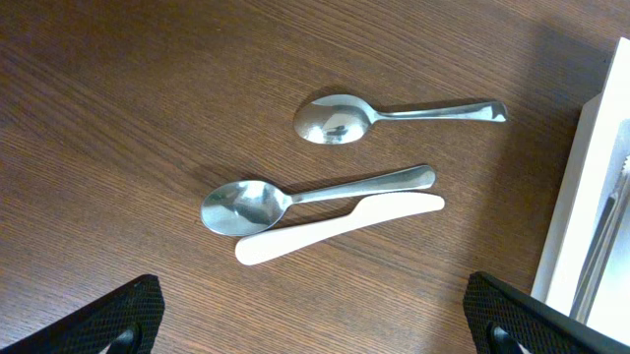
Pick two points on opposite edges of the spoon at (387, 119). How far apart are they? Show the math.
Real size ≈ 18.9 cm
Edge pixels: (294, 119), (505, 119)
Apparent size = 505 - 294 = 211 px
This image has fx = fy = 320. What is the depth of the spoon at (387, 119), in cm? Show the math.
Depth = focal length * real size / apparent size = 320 * 18.9 / 211 = 28.7 cm
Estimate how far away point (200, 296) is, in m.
0.241
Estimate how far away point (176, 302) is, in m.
0.239
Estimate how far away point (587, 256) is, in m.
0.267
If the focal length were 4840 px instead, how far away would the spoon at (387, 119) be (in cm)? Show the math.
Depth = focal length * real size / apparent size = 4840 * 18.9 / 211 = 433.5 cm
